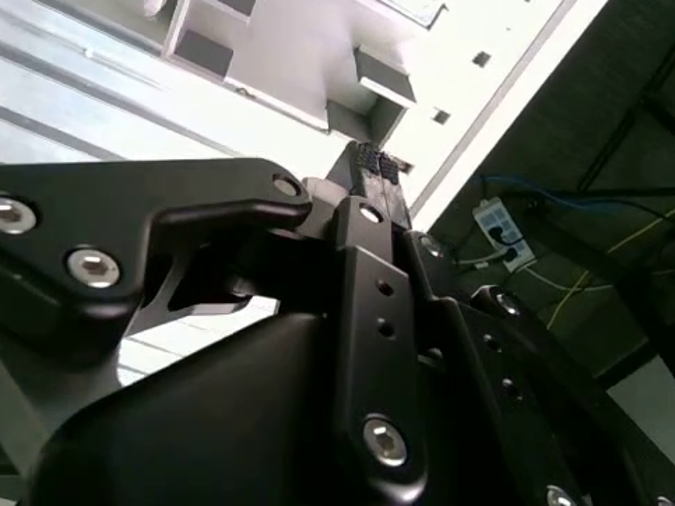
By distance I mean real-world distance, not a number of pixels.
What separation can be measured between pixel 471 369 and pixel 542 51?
0.920 ft

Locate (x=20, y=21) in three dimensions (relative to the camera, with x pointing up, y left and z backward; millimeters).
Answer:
(127, 174, -302)

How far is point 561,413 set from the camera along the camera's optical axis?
0.110m

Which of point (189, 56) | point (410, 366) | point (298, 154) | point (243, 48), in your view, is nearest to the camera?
point (410, 366)

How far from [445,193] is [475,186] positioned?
999 millimetres

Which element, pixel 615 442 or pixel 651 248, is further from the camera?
pixel 651 248

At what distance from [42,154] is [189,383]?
33.5 cm

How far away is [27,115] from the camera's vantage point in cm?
33.3

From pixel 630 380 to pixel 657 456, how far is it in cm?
183.2

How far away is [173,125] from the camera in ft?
1.123

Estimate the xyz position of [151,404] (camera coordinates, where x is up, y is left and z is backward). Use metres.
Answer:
(-0.018, 0.023, -0.066)

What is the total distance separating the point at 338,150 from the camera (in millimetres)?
358

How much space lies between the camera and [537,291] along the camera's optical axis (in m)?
1.548

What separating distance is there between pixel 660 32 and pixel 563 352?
4.139ft

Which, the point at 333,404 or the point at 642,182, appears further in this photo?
the point at 642,182

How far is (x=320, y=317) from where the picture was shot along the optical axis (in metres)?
0.097

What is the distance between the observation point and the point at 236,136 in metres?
0.349

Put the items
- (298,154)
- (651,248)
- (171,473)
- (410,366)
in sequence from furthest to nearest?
1. (651,248)
2. (298,154)
3. (410,366)
4. (171,473)

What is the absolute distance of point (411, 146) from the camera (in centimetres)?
35.7

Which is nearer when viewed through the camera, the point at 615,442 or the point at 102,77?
the point at 615,442

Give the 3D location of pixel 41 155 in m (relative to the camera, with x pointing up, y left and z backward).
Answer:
(0.062, 0.189, -0.350)

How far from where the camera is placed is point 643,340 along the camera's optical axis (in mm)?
1669

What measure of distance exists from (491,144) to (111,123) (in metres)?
0.237
